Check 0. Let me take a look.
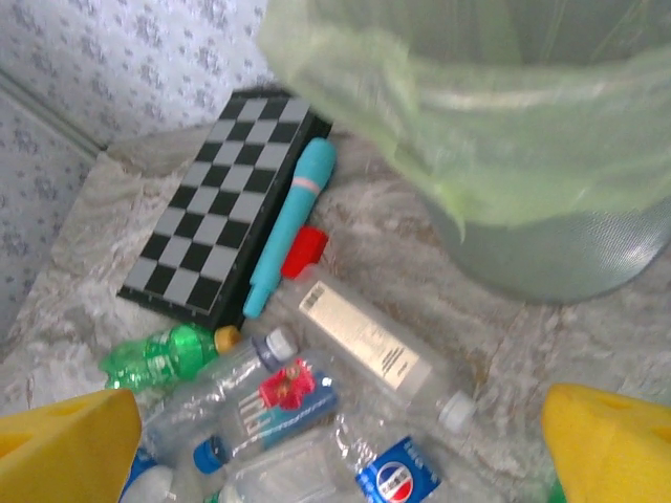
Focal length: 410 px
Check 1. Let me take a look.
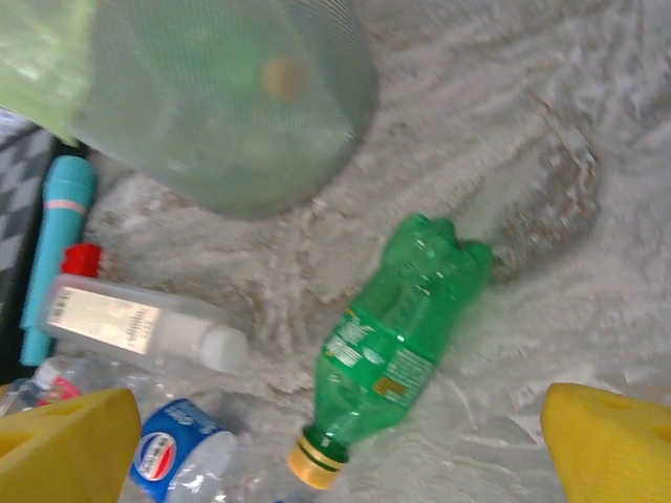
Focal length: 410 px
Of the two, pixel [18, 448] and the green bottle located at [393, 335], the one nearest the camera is pixel [18, 448].
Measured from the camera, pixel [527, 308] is 0.238 m away.
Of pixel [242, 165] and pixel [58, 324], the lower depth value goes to pixel [242, 165].
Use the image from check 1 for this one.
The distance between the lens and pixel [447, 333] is 0.220 m.
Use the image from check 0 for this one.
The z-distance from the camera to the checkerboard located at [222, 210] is 0.528 m.
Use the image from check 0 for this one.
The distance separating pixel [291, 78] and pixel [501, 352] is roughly 0.305 m.
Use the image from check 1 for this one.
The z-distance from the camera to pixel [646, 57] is 0.262 m.
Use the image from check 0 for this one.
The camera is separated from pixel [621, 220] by 0.214 m.
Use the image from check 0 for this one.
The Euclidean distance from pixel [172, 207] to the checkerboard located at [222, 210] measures 0.090 m.
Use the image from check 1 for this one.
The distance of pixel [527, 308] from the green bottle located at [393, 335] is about 0.089 m.
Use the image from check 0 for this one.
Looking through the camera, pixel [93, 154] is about 0.818 m away.
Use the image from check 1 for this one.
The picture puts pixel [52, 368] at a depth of 0.344 m.
